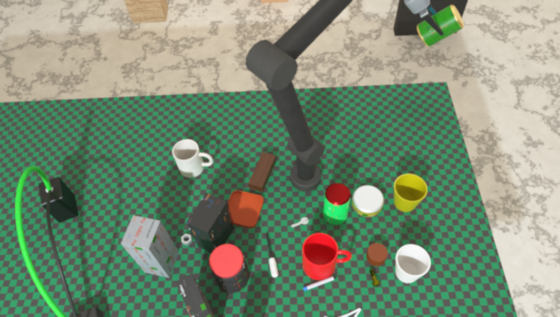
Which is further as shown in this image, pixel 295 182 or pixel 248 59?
pixel 295 182

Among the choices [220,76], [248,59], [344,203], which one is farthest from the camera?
[220,76]

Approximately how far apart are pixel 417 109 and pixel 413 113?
0.02 meters

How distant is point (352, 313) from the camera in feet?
3.66

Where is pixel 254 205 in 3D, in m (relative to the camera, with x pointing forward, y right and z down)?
(1.294, -0.072, 0.133)

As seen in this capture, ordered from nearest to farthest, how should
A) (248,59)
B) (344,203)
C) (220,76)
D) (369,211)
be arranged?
(248,59)
(344,203)
(369,211)
(220,76)

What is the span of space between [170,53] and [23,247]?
199.5 cm

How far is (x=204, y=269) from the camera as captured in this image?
1.20 meters

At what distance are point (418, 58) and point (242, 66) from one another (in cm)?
104.6

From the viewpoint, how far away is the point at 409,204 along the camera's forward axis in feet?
3.96

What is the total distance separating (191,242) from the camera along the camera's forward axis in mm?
1242

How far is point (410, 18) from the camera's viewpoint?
8.881 feet

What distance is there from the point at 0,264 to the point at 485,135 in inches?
86.17

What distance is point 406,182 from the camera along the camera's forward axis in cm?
126.1

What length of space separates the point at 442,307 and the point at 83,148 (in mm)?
1132

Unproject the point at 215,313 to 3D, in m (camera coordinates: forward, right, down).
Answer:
(1.135, -0.160, 0.384)

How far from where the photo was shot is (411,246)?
1.12 m

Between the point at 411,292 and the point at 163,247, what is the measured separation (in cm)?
62.4

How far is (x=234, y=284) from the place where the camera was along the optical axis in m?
1.10

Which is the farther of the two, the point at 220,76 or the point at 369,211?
the point at 220,76

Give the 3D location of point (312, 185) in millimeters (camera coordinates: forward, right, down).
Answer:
(1289, 90, 77)

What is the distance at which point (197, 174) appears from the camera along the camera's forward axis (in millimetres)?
1358

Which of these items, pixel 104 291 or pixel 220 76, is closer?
pixel 104 291
